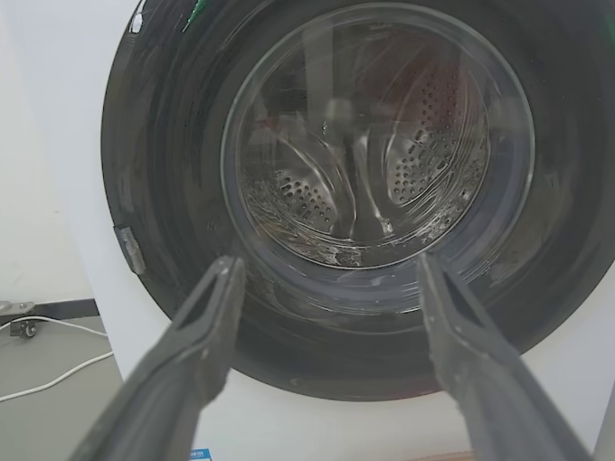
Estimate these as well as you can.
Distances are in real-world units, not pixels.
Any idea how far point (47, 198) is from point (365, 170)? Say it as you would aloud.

thirty-four inches

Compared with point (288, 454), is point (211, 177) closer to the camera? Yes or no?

yes

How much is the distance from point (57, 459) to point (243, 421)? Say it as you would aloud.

sixteen inches

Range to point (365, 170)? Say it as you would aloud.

nineteen inches

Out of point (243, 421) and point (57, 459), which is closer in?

point (243, 421)

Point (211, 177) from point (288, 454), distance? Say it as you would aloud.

fifteen inches

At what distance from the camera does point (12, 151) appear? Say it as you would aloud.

forty inches

